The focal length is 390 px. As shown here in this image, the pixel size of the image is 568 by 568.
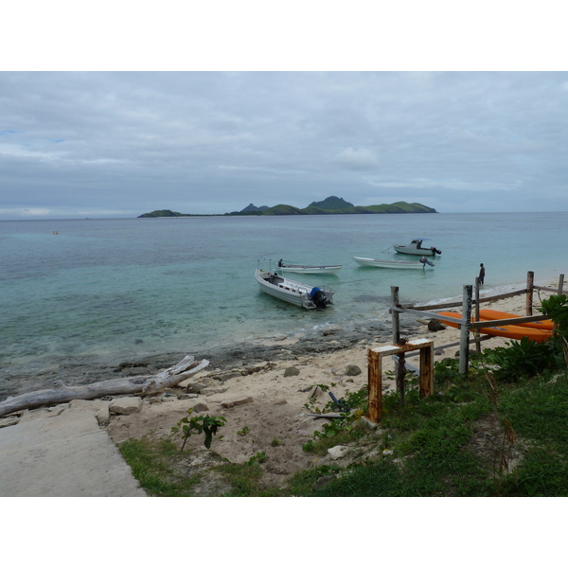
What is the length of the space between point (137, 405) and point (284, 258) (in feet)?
144

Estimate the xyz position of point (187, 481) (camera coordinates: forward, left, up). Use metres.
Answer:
(5.22, 1.29, -2.66)

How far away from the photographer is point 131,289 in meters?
29.2

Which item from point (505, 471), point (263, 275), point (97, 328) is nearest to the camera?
point (505, 471)

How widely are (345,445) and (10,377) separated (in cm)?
1244

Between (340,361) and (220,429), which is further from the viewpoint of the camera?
(340,361)

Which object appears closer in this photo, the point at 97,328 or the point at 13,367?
the point at 13,367

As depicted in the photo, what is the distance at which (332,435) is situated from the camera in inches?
241

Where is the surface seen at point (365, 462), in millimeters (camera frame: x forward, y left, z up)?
(4863, -1026, -2236)

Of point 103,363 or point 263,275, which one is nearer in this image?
point 103,363

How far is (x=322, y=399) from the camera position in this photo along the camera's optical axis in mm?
8594

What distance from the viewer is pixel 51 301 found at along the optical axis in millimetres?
25234

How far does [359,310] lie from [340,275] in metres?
13.7

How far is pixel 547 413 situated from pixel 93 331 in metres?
17.9

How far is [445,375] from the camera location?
23.9 ft

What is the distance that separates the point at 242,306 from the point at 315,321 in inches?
216

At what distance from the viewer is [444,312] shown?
10.7 metres

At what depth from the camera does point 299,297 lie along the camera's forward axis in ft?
70.7

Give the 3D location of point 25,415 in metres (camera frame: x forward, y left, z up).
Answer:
(9.37, 6.25, -3.17)

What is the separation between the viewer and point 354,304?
23.3 metres

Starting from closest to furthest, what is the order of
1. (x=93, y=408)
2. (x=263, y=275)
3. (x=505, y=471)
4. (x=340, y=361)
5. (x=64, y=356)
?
(x=505, y=471) → (x=93, y=408) → (x=340, y=361) → (x=64, y=356) → (x=263, y=275)

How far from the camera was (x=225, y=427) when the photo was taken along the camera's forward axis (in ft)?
23.3

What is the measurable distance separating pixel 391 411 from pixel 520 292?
6948 millimetres
